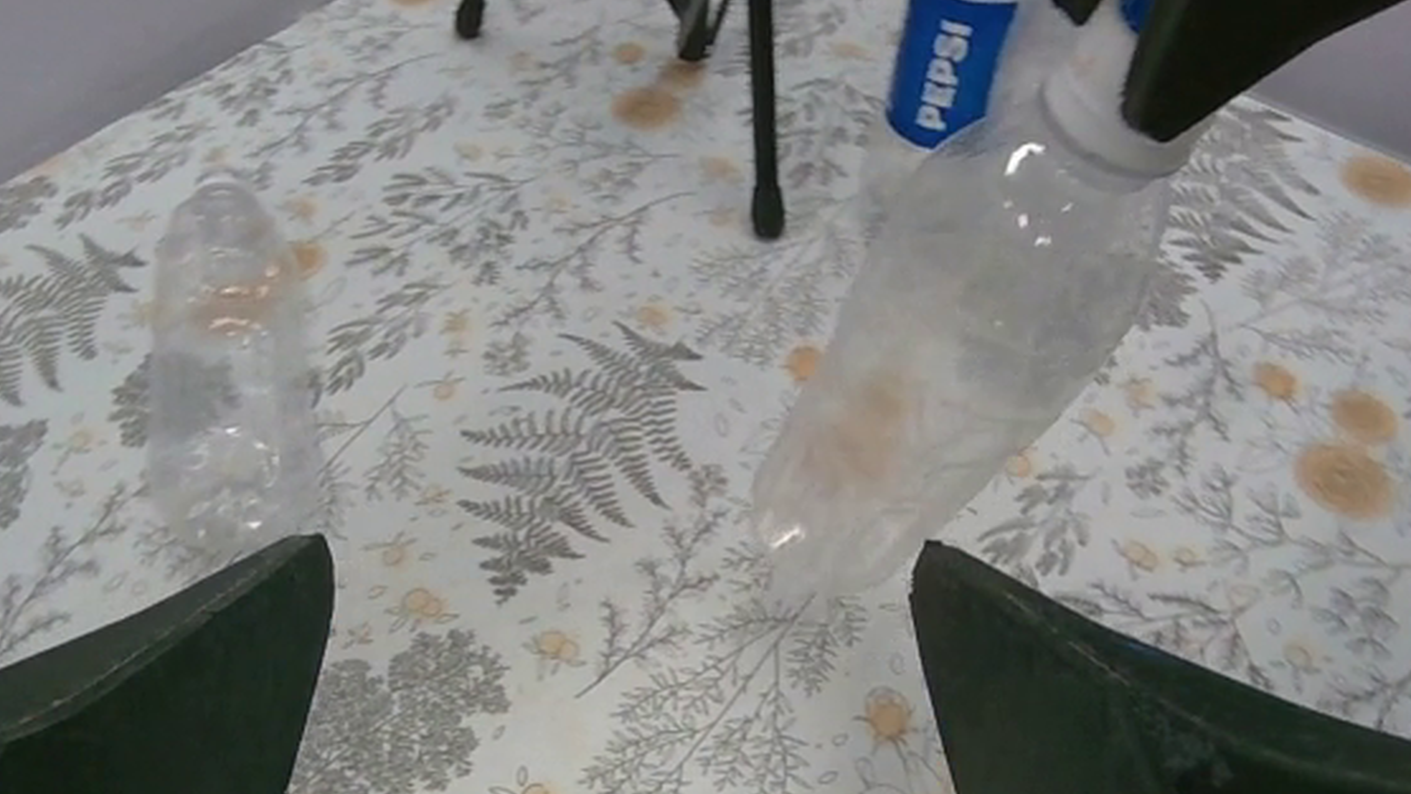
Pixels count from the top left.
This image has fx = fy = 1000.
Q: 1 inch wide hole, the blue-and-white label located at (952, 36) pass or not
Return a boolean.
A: False
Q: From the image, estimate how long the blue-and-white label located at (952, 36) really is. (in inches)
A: 2.7 inches.
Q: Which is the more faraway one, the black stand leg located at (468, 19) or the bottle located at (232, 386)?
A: The black stand leg.
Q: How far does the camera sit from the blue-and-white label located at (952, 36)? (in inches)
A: 16.6 inches.
